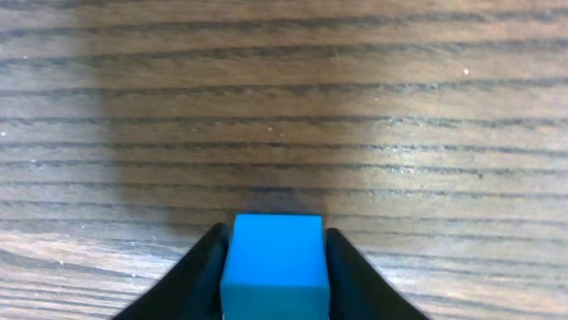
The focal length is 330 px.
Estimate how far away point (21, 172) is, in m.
0.100
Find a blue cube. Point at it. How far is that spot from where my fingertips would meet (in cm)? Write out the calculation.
Where the fingertips would meet: at (275, 243), depth ≈ 9.9 cm
Blue cube: at (273, 281), depth ≈ 7.7 cm
Forward = object depth - fingertip depth = 7.7 - 9.9 = -2.2 cm
Right of the fingertips ≈ 0.0 cm
Down from the fingertips ≈ 0.2 cm
Total distance = √(forward² + right² + down²) = √((-2.2)² + 0.0² + 0.2²) = 2.2 cm
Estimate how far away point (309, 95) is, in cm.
8.8
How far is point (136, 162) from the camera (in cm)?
9.7
